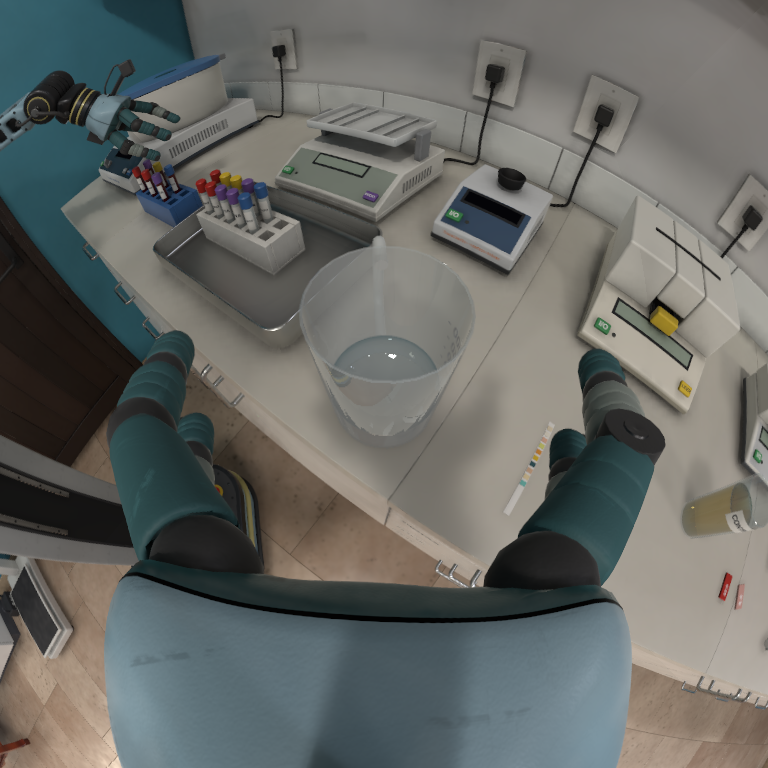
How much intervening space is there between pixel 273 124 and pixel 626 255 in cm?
86.2

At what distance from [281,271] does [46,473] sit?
64.0 cm

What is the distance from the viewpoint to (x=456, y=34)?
1.225 feet

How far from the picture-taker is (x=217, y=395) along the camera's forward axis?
50.2cm

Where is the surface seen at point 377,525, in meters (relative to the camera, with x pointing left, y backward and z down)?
(0.022, -1.111, 0.489)

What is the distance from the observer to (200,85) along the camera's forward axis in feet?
1.584

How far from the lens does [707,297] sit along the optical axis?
0.877 ft

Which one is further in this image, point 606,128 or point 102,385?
point 102,385

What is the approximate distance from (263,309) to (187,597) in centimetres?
39.6

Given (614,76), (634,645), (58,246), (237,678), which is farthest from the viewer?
(58,246)

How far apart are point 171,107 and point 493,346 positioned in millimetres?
837

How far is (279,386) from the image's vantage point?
1.135 feet

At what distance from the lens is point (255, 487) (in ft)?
3.797

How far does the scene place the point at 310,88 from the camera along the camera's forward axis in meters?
0.623

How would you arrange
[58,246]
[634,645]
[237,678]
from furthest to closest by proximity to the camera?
[58,246]
[634,645]
[237,678]

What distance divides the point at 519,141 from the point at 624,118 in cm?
21.2

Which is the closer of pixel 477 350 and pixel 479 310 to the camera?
pixel 477 350

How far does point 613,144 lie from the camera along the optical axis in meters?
0.383

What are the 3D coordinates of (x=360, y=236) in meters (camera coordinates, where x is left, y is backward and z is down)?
(0.032, -0.435, -0.201)

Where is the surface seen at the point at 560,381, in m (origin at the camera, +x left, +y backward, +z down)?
(-0.201, -0.354, -0.003)

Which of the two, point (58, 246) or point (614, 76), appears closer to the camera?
point (614, 76)

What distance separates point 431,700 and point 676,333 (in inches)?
19.80

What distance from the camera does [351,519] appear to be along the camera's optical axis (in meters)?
1.119
